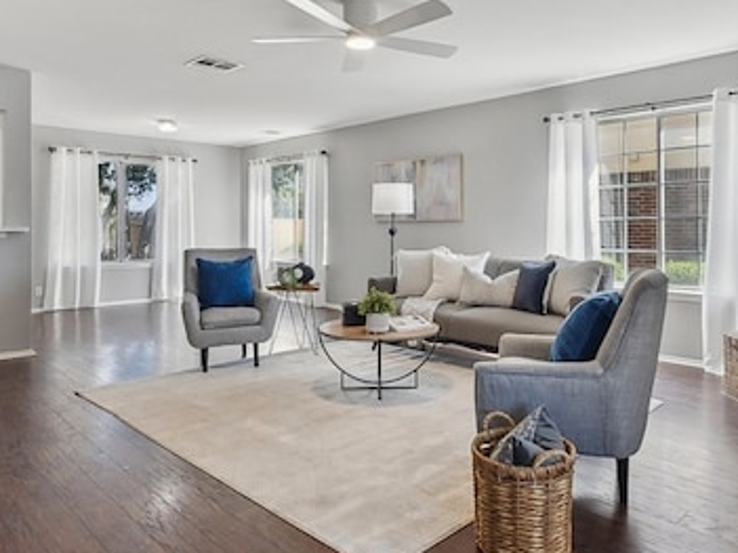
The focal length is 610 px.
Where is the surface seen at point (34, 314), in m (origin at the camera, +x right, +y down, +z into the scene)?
(-4.15, 0.43, 8.05)

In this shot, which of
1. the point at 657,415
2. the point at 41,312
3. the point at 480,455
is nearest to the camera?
the point at 480,455

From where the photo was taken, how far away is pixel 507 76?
17.2 ft

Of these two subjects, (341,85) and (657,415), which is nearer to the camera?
(657,415)

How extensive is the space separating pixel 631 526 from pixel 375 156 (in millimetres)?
5911

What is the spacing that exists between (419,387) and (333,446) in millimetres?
1196

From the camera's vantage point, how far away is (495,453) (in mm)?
2204

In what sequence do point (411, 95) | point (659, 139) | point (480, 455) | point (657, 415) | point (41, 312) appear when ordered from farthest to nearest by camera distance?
point (41, 312) > point (411, 95) > point (659, 139) > point (657, 415) > point (480, 455)

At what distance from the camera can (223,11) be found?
3.69 m

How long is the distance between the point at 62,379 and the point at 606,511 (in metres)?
3.95

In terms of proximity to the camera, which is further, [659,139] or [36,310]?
[36,310]

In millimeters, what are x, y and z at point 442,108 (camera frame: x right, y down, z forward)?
(846, -1909, 6665)

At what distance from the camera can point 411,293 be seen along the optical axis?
19.5ft

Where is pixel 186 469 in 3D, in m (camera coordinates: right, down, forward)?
(-0.84, 0.89, 3.03)

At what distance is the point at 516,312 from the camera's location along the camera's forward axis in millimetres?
4950

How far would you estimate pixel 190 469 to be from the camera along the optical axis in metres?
3.03

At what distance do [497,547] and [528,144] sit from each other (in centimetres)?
444

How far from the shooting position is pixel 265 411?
3823 mm

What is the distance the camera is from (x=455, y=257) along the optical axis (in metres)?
5.85

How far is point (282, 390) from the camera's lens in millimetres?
4273

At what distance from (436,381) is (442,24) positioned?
8.18ft

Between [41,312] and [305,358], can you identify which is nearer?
[305,358]

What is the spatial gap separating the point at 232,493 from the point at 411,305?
2.96 m
